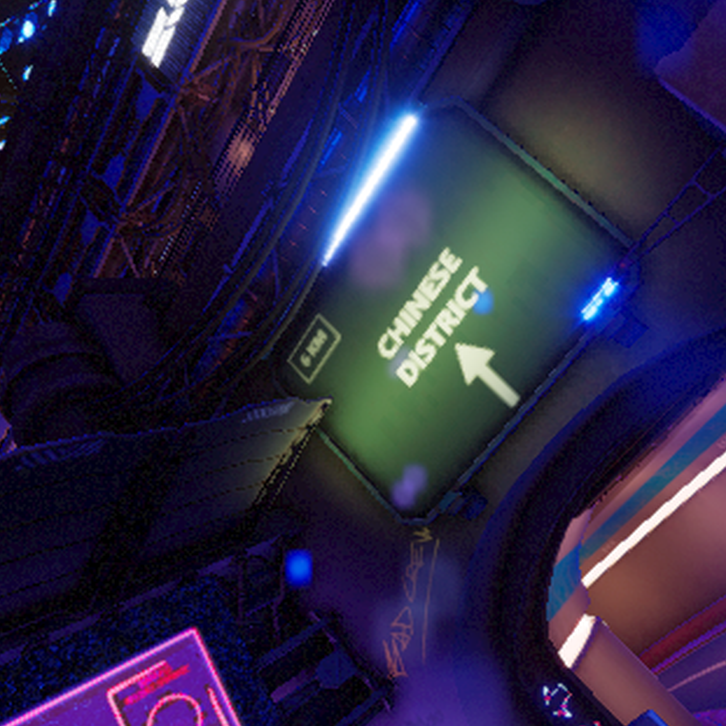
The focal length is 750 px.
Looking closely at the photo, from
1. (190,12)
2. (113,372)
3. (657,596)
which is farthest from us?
(657,596)

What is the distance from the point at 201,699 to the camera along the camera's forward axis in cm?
1391

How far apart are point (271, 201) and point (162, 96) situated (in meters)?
24.8

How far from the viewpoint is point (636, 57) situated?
13811 millimetres

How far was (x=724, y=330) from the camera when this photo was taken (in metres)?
15.6

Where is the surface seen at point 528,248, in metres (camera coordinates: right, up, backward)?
(3.25, 2.18, -14.52)

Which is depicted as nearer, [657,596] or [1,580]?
[1,580]

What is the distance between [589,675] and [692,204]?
1575cm

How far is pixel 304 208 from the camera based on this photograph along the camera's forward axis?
18566 millimetres

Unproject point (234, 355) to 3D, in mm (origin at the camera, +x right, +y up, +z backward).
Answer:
(-3007, 107, -18021)

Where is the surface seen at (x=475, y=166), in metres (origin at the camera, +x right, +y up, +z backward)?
(2.26, 3.84, -15.02)

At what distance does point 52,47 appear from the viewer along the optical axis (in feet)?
135

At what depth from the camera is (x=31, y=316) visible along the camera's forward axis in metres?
48.2

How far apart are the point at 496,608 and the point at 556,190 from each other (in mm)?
10679

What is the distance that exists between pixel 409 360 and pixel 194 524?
5.63m

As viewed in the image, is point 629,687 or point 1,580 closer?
point 1,580

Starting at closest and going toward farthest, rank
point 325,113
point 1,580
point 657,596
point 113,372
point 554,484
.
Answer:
1. point 1,580
2. point 325,113
3. point 554,484
4. point 113,372
5. point 657,596

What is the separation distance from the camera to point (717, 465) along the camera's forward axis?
146ft

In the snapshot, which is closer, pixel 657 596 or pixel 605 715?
pixel 605 715

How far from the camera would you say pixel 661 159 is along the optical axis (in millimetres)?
13671

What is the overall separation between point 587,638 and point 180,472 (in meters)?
18.8

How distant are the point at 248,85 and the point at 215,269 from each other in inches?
927

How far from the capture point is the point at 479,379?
15290 mm
